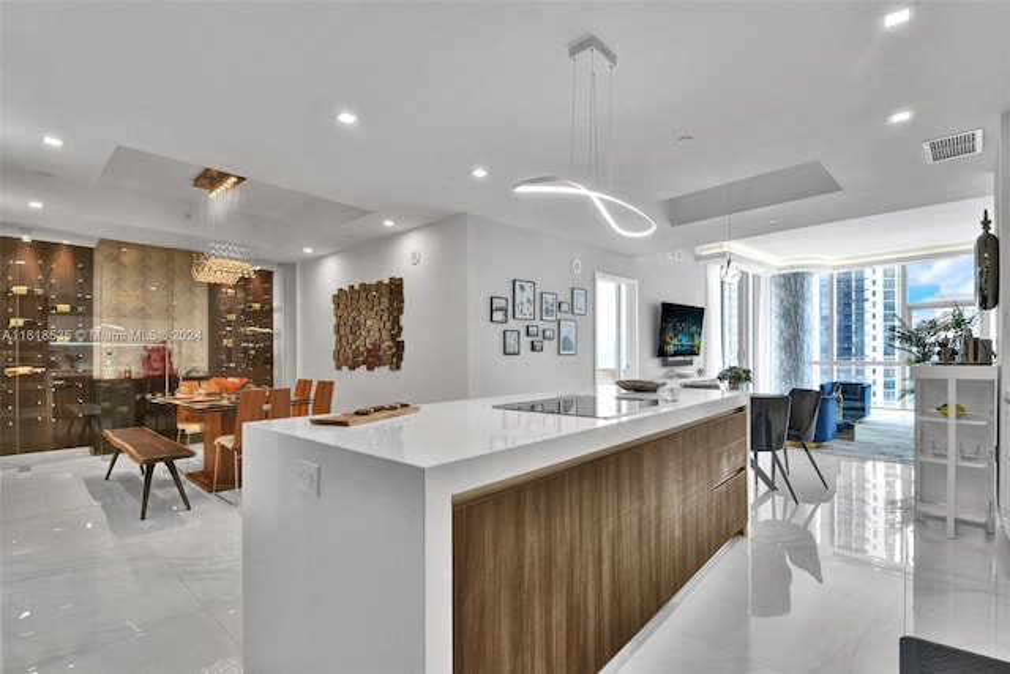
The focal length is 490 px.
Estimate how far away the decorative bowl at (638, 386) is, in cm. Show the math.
Endpoints: (615, 383), (665, 385)
Physical span ≈ 32.3 cm
Span in the image = √((665 - 615)² + (385 - 383)²) = 50 px
Distance from the camera = focal length × physical span / span in the image = 490 × 32.3 / 50 = 316.5 cm
